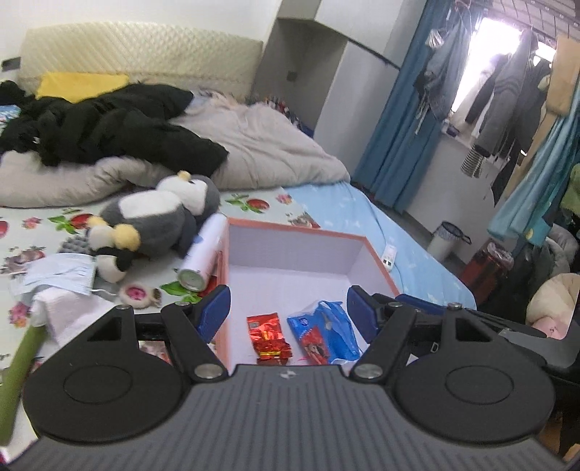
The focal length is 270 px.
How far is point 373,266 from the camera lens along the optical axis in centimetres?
54.0

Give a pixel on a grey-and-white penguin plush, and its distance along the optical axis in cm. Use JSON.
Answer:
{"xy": [160, 217], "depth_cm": 45.8}

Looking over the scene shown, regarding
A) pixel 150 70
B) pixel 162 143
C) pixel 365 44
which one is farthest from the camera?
pixel 365 44

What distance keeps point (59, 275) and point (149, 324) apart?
0.401 metres

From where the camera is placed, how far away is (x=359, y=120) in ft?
7.187

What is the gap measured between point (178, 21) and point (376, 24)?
4.784 feet

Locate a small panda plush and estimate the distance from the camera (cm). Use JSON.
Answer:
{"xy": [112, 263], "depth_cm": 38.2}

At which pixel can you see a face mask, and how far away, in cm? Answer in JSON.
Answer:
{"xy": [62, 277], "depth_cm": 31.6}

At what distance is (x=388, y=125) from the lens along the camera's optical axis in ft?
7.566

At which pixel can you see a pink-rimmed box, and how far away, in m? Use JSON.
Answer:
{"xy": [290, 232], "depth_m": 0.539}

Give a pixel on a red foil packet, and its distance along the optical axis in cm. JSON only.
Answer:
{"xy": [268, 339], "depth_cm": 42.4}

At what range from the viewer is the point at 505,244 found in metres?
1.612

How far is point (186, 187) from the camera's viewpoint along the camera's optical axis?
1.836ft

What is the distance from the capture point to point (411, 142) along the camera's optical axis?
2100mm

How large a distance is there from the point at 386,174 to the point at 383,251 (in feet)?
5.745

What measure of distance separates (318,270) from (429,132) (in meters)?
1.984

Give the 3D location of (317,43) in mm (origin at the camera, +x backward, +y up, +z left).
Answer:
(-1816, 1489, -226)

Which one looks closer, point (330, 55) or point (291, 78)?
point (330, 55)

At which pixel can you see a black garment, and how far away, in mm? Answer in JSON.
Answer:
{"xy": [120, 127], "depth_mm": 578}

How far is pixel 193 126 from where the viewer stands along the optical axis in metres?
0.924

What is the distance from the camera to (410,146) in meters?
2.122

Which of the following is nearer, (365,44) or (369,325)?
(369,325)

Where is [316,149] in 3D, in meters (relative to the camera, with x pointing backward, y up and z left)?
(-1.193, 0.359, -0.122)
